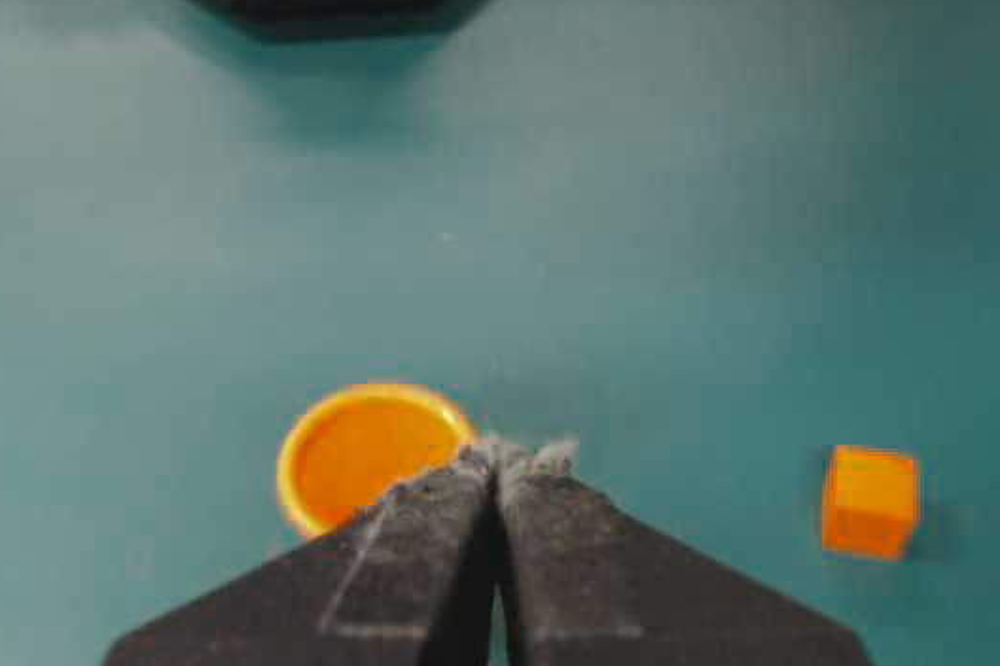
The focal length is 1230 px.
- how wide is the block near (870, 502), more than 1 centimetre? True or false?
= true
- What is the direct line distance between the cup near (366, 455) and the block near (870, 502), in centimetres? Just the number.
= 17
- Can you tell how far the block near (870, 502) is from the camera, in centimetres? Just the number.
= 41
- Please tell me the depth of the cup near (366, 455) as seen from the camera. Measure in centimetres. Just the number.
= 39
